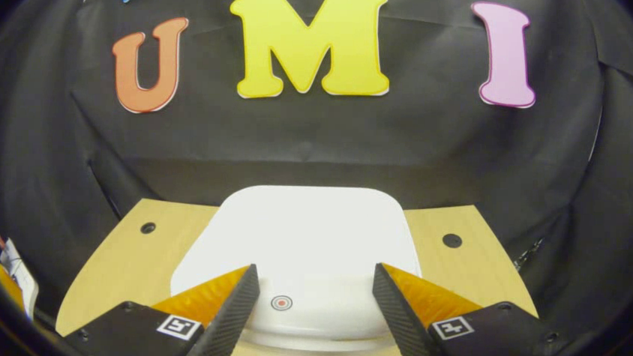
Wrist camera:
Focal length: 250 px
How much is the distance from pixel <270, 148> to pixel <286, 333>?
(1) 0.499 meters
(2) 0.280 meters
(1)
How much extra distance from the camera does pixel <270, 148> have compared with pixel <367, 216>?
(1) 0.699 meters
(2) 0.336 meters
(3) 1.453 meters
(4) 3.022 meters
(2)
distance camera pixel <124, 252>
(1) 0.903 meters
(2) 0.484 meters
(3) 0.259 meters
(2)
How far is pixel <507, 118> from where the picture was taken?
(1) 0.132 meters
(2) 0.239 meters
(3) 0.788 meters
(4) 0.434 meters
(4)
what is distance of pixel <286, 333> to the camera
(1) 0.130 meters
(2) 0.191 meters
(1)
